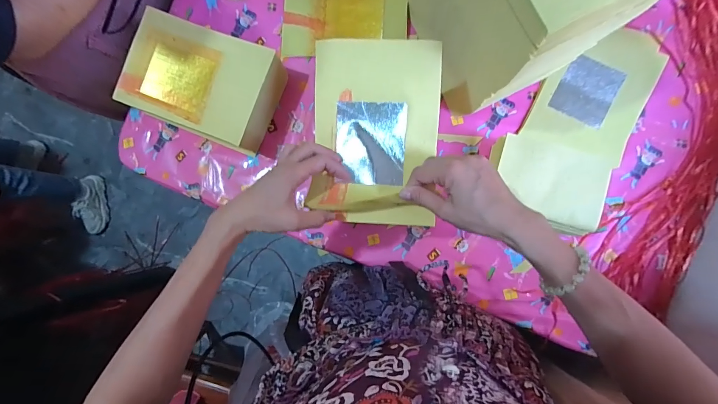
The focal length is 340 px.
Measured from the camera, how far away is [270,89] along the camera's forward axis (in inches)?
22.91

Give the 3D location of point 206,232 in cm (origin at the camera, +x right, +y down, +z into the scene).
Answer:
(-16.1, 3.2, 35.9)

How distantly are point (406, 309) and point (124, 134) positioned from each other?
2.042 feet

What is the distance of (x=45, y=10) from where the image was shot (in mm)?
467

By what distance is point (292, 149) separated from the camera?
418mm

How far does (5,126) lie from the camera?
150.9cm

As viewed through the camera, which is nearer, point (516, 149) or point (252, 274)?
point (516, 149)

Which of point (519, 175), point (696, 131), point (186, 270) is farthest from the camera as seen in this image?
point (696, 131)

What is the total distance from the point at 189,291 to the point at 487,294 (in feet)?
1.54

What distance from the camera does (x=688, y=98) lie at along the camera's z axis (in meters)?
0.58

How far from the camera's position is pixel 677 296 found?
0.55 m

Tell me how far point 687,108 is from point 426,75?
0.50 meters

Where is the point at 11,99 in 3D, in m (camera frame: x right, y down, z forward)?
(-1.462, -0.429, 1.434)

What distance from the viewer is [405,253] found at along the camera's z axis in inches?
23.58

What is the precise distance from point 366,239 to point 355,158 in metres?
0.21

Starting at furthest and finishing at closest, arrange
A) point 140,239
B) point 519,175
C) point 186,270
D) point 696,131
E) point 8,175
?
1. point 140,239
2. point 8,175
3. point 696,131
4. point 519,175
5. point 186,270

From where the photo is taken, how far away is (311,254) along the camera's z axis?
1.39m

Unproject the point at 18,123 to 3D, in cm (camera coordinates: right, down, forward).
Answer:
(-148.7, -34.2, 149.1)

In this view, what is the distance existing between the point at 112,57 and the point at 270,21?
1.040 feet

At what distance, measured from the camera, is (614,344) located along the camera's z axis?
0.29 meters

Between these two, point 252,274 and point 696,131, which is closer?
point 696,131

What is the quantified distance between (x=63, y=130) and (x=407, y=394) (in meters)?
1.79

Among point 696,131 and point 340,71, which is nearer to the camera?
point 340,71
